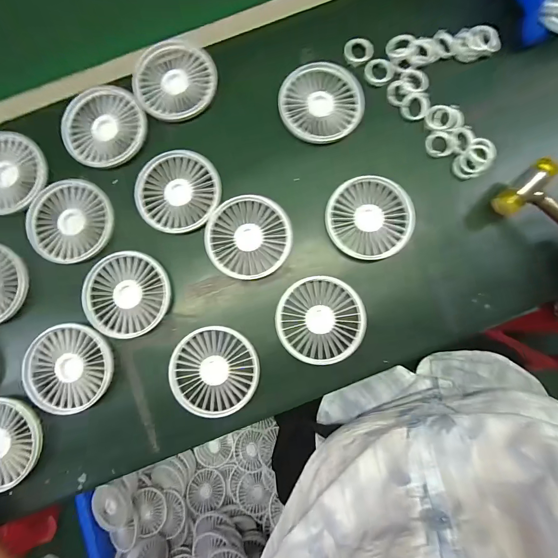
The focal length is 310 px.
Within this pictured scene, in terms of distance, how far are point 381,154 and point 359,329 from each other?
7.65 inches

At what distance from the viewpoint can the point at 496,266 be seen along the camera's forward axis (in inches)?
13.35

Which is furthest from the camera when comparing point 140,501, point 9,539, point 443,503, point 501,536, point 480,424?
point 9,539

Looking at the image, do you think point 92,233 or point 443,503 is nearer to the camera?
point 443,503

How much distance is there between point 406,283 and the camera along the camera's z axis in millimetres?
336

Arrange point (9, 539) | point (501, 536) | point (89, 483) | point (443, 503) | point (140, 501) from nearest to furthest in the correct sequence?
point (501, 536), point (443, 503), point (89, 483), point (140, 501), point (9, 539)

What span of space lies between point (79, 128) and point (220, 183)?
172 mm

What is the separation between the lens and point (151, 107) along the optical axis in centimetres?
34.4

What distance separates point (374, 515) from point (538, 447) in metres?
0.114

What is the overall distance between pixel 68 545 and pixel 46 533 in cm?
9.1

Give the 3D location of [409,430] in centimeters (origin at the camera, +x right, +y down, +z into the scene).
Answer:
(9.8, 11.5, 23.6)

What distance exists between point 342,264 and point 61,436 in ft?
1.144

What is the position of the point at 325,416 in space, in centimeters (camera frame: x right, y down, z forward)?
(5.9, 17.4, 39.7)

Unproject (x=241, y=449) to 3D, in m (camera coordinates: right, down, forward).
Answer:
(-0.085, 0.388, 0.710)

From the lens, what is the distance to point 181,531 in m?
0.658

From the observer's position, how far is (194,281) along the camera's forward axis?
34.2cm

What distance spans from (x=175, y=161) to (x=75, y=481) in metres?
0.353

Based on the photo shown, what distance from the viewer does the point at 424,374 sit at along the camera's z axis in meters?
0.387

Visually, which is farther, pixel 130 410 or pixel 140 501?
pixel 140 501

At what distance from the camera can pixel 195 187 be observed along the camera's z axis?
34.2 centimetres

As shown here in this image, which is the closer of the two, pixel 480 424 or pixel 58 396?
pixel 480 424

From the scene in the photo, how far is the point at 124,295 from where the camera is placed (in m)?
0.334

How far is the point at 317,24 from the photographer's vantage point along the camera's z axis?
0.382 m
